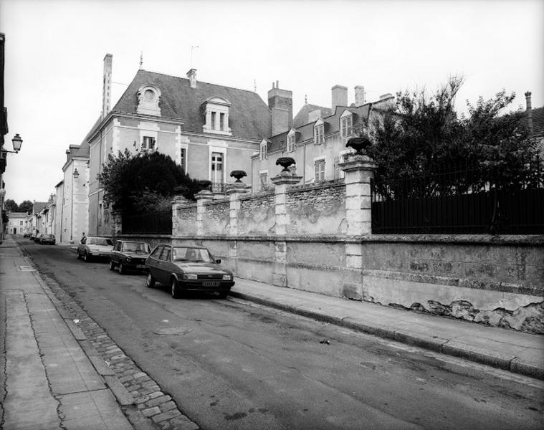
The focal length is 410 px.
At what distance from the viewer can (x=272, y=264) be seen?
569 inches

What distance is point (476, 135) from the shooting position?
1272 centimetres

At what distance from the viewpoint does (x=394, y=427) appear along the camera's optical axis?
13.3ft

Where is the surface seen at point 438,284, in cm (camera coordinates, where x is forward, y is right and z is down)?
(900, 362, 152)

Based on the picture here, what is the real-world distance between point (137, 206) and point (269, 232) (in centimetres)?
1618

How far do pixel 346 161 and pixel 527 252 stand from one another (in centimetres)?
500

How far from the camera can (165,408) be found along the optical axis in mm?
4441

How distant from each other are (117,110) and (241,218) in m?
21.5

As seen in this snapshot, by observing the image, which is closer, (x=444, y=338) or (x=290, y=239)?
(x=444, y=338)

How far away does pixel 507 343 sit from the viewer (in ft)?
22.7

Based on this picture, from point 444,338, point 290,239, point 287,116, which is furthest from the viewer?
point 287,116

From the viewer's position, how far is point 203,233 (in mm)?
19531

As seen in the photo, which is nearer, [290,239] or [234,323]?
[234,323]

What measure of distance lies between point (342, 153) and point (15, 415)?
26.5 metres

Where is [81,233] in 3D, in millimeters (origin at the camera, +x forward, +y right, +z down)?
(51531, -23674, 2270)

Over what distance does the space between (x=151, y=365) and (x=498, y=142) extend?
428 inches

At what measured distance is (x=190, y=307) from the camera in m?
10.5

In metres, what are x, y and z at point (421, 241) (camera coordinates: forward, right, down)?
(9.40, 3.38, 0.61)

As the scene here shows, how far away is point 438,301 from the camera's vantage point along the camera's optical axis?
9031 mm

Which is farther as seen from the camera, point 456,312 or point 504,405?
point 456,312

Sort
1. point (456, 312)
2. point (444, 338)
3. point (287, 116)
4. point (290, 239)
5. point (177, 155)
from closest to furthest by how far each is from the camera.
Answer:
point (444, 338)
point (456, 312)
point (290, 239)
point (177, 155)
point (287, 116)

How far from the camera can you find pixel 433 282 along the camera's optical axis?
29.9 feet

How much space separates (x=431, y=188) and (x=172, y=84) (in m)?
34.2
